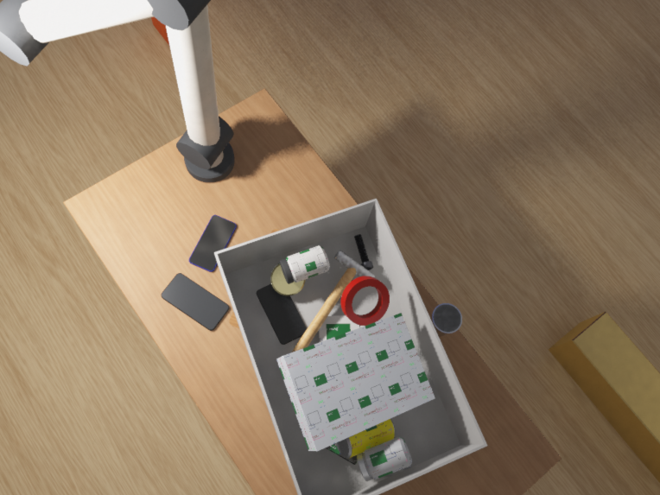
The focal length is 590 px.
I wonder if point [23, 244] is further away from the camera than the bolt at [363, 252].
Yes.
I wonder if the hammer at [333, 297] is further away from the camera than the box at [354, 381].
Yes.
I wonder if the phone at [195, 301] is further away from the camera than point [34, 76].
No.
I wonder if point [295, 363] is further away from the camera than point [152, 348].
No.
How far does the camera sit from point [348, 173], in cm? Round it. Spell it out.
Two hundred fifty-five centimetres.
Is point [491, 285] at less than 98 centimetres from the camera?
No.
